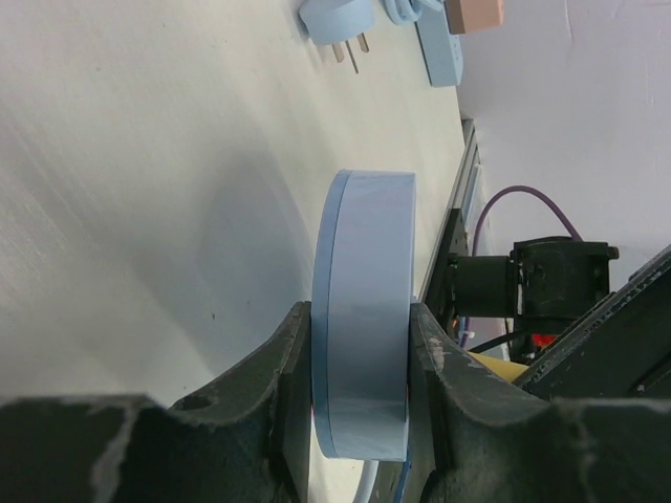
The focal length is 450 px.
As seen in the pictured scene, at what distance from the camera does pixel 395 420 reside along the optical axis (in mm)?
127

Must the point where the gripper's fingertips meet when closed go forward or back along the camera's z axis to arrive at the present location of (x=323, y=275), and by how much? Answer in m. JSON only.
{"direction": "back", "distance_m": 0.023}

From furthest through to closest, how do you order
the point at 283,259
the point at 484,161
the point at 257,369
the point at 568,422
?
the point at 484,161 → the point at 283,259 → the point at 257,369 → the point at 568,422

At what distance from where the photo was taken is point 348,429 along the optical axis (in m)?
0.130

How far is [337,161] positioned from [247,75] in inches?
3.23

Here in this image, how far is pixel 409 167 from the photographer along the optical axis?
0.379 m

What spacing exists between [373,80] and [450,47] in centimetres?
14.1

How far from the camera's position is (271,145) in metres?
0.203

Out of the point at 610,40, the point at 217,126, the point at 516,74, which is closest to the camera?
the point at 217,126

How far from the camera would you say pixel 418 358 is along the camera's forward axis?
3.72 inches

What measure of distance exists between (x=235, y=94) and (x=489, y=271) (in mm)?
316

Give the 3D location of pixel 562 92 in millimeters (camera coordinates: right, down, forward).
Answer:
(308, -216, 592)

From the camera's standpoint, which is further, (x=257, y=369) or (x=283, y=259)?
(x=283, y=259)

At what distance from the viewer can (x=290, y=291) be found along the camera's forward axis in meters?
0.215

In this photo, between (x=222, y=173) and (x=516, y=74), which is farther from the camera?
(x=516, y=74)

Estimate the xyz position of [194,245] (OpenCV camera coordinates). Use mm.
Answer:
(-49, -2, 162)

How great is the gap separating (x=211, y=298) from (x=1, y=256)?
0.227 ft

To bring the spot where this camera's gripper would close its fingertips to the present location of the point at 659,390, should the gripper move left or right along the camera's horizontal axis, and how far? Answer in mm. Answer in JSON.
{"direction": "right", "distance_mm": 85}

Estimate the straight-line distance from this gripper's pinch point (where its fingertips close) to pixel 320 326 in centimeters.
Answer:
2.9

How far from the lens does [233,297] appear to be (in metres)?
0.179

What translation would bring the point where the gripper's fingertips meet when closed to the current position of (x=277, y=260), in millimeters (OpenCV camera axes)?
(-35, -15, 57)

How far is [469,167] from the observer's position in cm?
61.9

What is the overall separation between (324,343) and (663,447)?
96 millimetres

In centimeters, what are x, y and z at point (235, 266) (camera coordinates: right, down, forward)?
(-3.9, 0.6, 18.0)

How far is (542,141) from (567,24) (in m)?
0.162

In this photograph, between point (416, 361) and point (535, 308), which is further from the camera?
point (535, 308)

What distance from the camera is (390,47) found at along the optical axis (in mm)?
342
